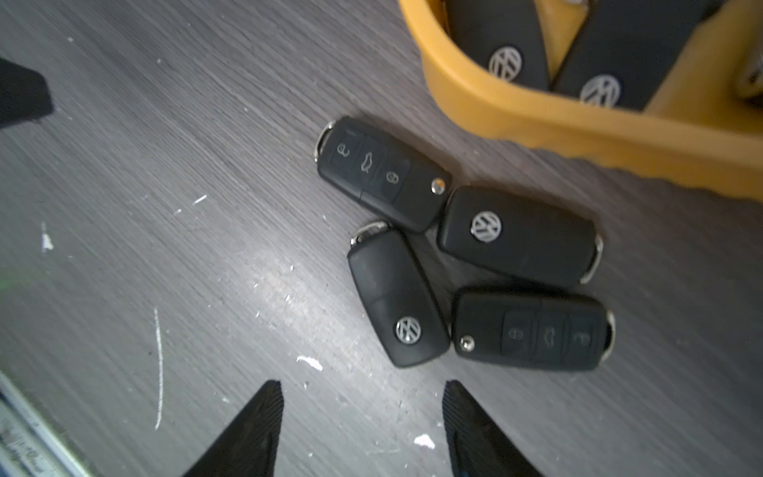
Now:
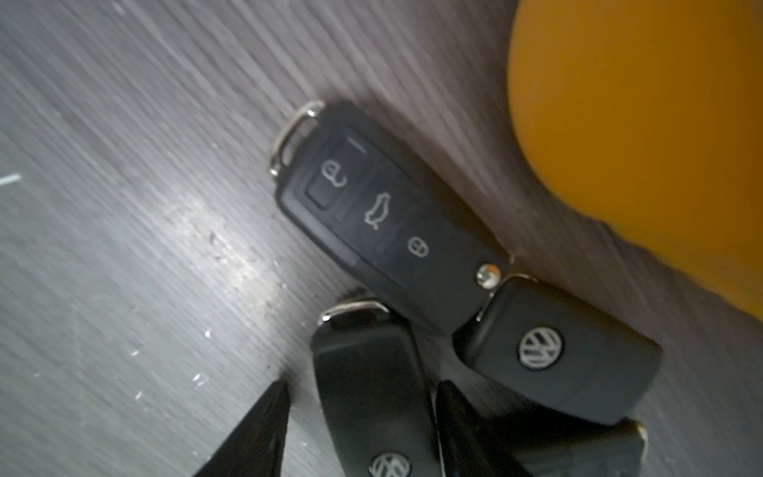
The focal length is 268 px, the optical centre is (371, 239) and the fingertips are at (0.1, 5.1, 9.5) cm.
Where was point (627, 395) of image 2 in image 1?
[572, 261]
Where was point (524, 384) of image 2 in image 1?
[483, 255]
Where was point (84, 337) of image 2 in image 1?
[231, 279]
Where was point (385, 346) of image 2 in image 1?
[387, 245]
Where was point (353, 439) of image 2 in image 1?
[380, 312]
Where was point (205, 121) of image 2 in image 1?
[283, 148]
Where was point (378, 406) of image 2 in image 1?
[392, 287]
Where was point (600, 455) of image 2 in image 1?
[566, 312]
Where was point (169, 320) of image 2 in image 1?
[271, 262]
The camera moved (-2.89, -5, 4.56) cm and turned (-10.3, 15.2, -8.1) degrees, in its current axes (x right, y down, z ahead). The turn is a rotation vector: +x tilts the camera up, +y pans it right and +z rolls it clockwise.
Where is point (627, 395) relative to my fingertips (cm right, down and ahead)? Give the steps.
Match in image 1: (572, 261)
Lens distortion: small
With the camera's turn undone = (572, 261) rotated by (10.3, -15.2, 8.1) degrees = (476, 232)
Parallax in y = 232 - 395 = -163 px
Pixels from centre = 232 - 239 = -7 px
Depth = (focal length · move down - pixels from centre · move ahead) / parallax = (268 · (-5) - (-7) · 4.56) / (-163) = (-1340 - (-31.92)) / (-163) = -1308.08 / (-163) = 8.0 cm
Right of the camera ≈ 7.7 cm
Down from the camera ≈ 4.4 cm
Offset = (right, down, depth) - fingertips = (7.7, 4.4, 8.0) - (0.1, 5.1, 9.5) = (7.6, -0.7, -1.5) cm
Would the fingertips close on that exact spot? no
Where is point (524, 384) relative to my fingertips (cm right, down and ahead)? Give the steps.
Match in image 1: (483, 255)
Lens distortion: small
With the camera's turn undone = (483, 255) rotated by (10.3, -15.2, 8.1) degrees = (407, 217)
Parallax in y = 217 - 384 = -167 px
Pixels from centre = 217 - 239 = -22 px
Depth = (focal length · move down - pixels from centre · move ahead) / parallax = (268 · (-5) - (-22) · 4.56) / (-167) = (-1340 - (-100.32)) / (-167) = -1239.68 / (-167) = 7.4 cm
Right of the camera ≈ 4.3 cm
Down from the camera ≈ 3.8 cm
Offset = (right, down, depth) - fingertips = (4.3, 3.8, 7.4) - (0.1, 5.1, 9.5) = (4.2, -1.3, -2.1) cm
Would the fingertips close on that exact spot? no
